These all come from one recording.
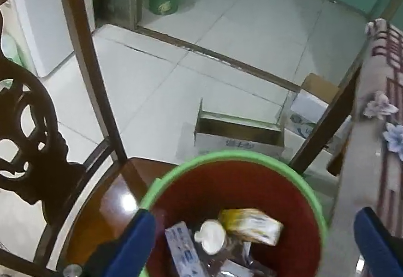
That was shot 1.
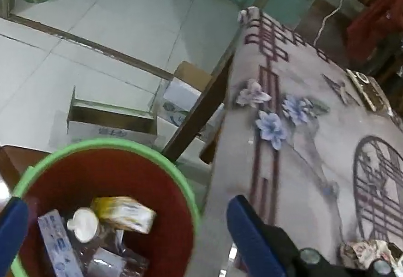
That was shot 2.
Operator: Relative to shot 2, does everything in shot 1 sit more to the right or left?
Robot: Right
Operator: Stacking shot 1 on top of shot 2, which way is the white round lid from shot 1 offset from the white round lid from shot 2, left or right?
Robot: Right
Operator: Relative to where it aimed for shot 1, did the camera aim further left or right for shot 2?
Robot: Right
